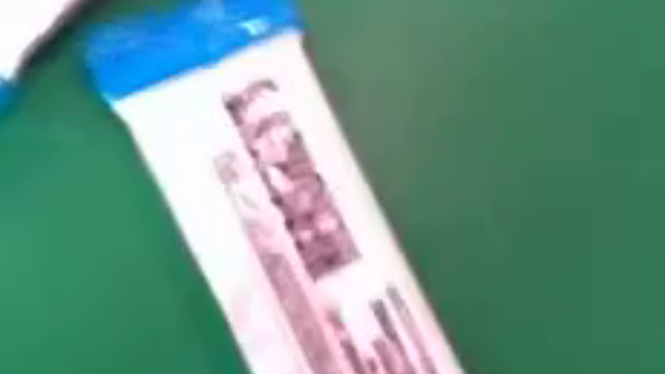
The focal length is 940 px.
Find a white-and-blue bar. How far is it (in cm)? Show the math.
Pixel: (286, 280)
Endpoints: (228, 322), (399, 239)
Size in the image = √((399 - 228)² + (322 - 239)²) = 190 px
Actual size ≈ 2.8 cm
Distance from the camera = focal length × actual size / size in the image = 940 × 2.8 / 190 = 13.9 cm
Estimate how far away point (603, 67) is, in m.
0.157
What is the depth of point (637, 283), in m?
0.154
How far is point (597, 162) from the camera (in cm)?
15.5
